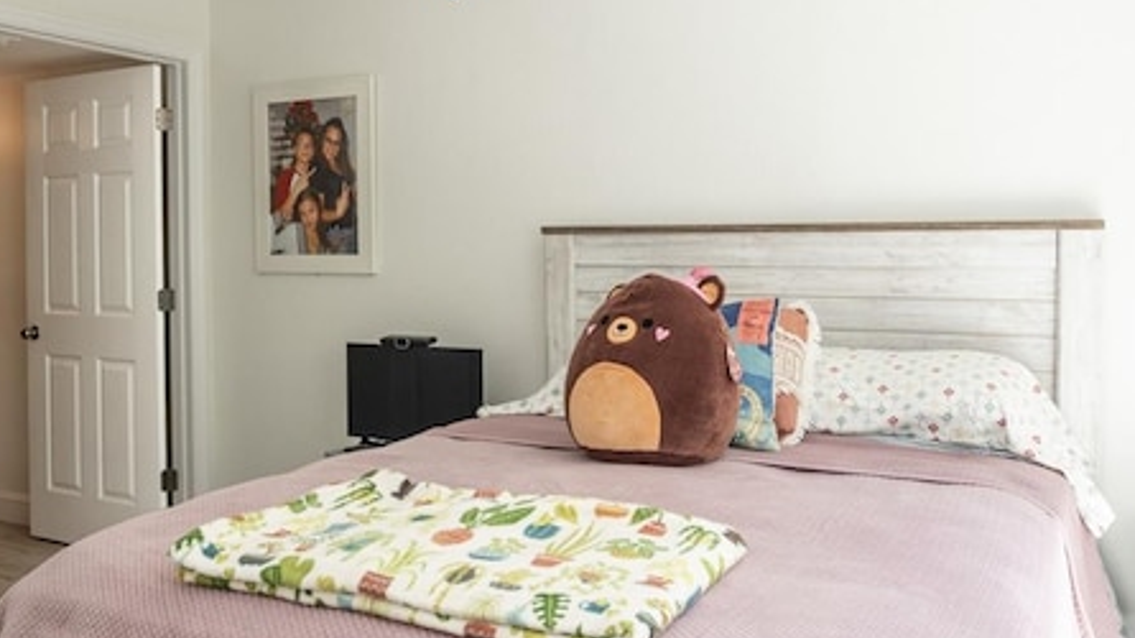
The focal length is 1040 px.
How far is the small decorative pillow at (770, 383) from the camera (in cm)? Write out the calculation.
Endpoints: (765, 296), (778, 449)
Real span ~ 37.2 cm
Apparent span = sqrt((778 - 765)**2 + (449 - 296)**2) = 154 px
Depth = focal length * real span / apparent span = 1040 * 37.2 / 154 = 251.2 cm
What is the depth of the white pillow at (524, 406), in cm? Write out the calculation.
Endpoints: (477, 417), (565, 372)
Real span ~ 28.4 cm
Apparent span = sqrt((565 - 477)**2 + (417 - 372)**2) = 99 px
Depth = focal length * real span / apparent span = 1040 * 28.4 / 99 = 298.3 cm
